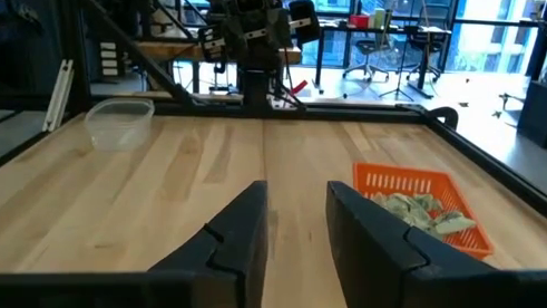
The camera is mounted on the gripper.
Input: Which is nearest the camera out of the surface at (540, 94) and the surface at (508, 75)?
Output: surface at (540, 94)
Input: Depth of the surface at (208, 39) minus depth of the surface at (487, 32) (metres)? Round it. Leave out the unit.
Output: -3.7
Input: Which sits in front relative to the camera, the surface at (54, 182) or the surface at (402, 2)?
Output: surface at (54, 182)
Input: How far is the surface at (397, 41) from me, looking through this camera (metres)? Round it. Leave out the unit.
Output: 4.2
